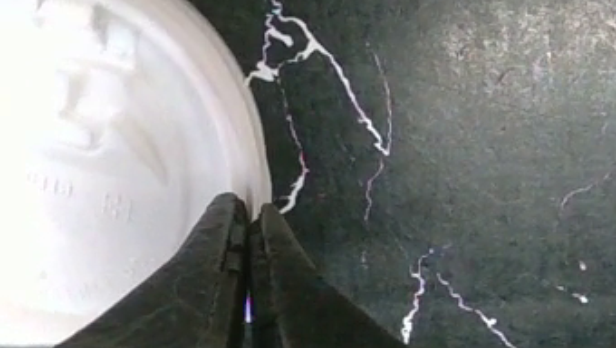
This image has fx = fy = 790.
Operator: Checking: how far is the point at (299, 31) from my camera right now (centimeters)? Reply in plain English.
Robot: The image puts the point at (299, 31) at a depth of 16 cm.
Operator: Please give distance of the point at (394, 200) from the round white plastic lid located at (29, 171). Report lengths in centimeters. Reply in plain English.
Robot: The segment joining the point at (394, 200) and the round white plastic lid located at (29, 171) has a length of 8 cm.
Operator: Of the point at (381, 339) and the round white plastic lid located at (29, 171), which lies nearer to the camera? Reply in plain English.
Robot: Between the round white plastic lid located at (29, 171) and the point at (381, 339), the nearer to the camera turns out to be the point at (381, 339).
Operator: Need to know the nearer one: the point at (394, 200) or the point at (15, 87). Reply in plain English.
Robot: The nearer to the camera, of the point at (394, 200) and the point at (15, 87), is the point at (15, 87).
